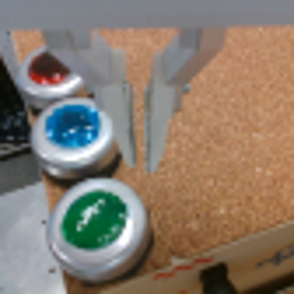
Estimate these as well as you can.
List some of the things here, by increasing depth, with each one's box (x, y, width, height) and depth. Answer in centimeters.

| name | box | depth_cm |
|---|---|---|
| green round button | [60, 189, 66, 59] | 23.7 |
| blue round button | [46, 105, 56, 42] | 28.1 |
| red round button | [28, 52, 42, 32] | 32.1 |

